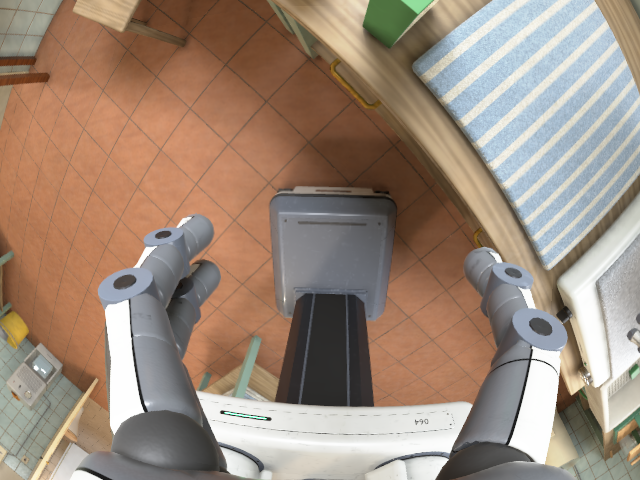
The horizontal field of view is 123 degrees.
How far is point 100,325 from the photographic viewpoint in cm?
177.2

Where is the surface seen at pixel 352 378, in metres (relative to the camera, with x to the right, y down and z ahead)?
(0.091, 0.386, 0.768)

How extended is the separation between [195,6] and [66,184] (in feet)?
4.119

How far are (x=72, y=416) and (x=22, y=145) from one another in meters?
2.242

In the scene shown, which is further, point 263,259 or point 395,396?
point 395,396

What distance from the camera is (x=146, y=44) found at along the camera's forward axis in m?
1.012

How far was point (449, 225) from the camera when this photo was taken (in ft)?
4.261

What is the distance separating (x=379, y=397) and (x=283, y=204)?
1531mm

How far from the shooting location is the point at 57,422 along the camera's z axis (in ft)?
6.056

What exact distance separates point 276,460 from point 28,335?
3661 mm

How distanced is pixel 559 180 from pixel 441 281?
44.03 inches

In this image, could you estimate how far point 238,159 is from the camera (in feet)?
4.048

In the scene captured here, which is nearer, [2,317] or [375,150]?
[375,150]

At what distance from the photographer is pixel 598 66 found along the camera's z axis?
0.280 meters

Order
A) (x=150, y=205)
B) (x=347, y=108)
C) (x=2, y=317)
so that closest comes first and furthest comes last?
(x=347, y=108) < (x=150, y=205) < (x=2, y=317)

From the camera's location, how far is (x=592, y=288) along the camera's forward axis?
0.398 metres

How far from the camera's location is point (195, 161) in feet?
4.083

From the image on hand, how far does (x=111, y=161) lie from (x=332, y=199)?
1.177 meters

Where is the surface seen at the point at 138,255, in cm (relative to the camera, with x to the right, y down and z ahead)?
(-102.9, 8.8, 147.7)

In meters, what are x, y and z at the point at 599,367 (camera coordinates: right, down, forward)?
(0.749, 0.342, 0.495)

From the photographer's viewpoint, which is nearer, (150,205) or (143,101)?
(143,101)

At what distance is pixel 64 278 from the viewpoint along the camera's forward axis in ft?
5.322

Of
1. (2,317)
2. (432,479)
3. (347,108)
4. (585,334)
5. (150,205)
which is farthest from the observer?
(2,317)
